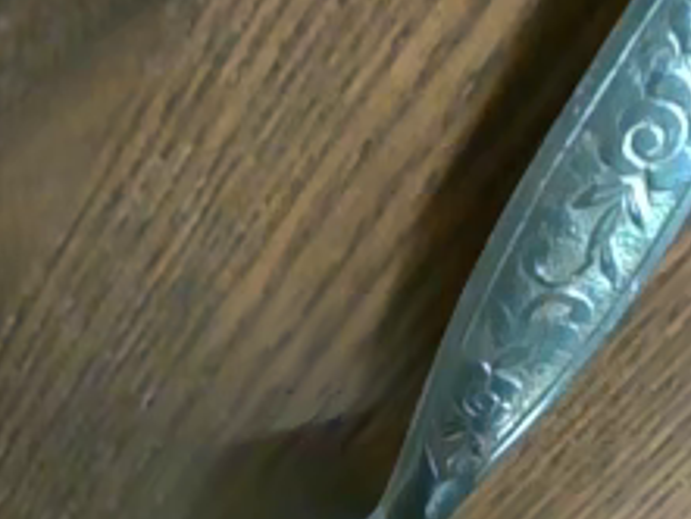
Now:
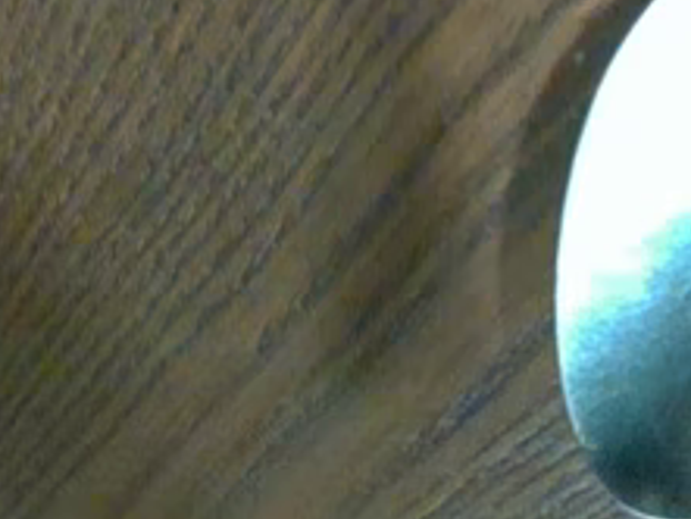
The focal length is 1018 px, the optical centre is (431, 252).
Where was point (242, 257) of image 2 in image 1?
out of view
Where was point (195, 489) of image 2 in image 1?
out of view
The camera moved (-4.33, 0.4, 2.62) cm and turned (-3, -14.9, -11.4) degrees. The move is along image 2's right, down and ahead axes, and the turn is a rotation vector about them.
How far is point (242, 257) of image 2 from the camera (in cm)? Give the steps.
Same point in image 1: out of view, so can't triangulate
Depth by eye ~ 10.3 cm
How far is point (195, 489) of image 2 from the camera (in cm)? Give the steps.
Same point in image 1: out of view, so can't triangulate
Depth by eye ~ 12.0 cm
